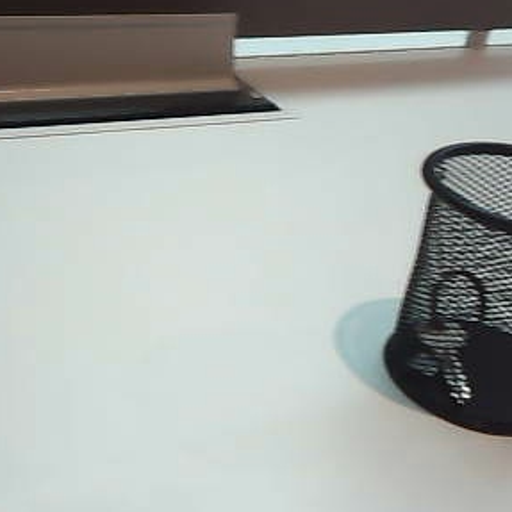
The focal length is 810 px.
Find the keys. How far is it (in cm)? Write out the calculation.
Position in the image: (448, 346)
Edges: (416, 330), (467, 338)
Apparent span = √((467 − 416)² + (338 − 330)²) = 52 px
Physical span ≈ 2.3 cm
Distance = focal length × physical span / apparent span = 810 × 2.3 / 52 = 35.8 cm
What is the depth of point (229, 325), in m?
0.398
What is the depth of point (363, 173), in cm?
57.4
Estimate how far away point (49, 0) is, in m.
0.675
